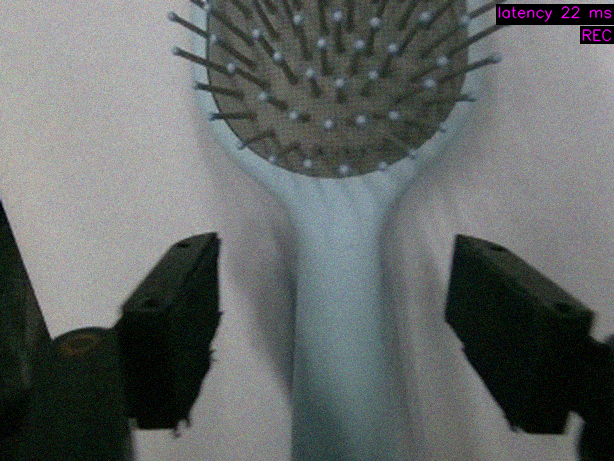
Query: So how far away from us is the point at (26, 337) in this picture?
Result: 8.7 inches
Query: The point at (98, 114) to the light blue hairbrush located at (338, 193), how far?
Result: 3.2 inches
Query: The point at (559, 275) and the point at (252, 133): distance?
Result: 3.6 inches
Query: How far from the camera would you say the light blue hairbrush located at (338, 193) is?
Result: 3.5 inches
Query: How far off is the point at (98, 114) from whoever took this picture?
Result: 4.8 inches
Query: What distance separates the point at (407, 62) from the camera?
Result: 3.4 inches
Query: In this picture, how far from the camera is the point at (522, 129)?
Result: 4.5 inches
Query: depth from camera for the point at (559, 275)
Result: 4.5 inches
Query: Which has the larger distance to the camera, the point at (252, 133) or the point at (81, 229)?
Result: The point at (81, 229)
